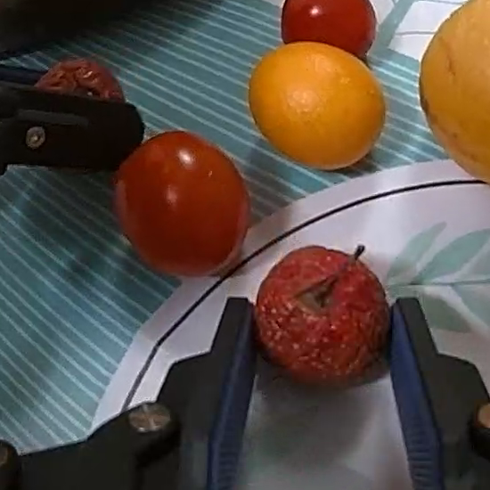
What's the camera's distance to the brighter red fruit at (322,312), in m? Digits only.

0.106

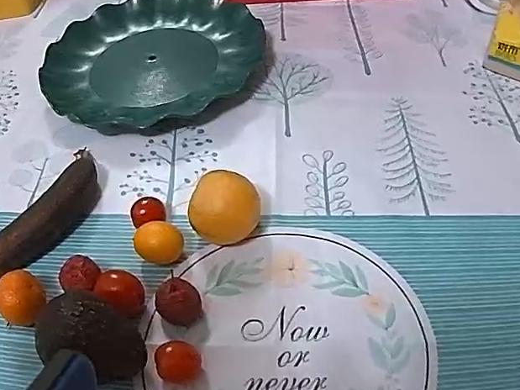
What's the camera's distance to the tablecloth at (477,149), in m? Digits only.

0.451

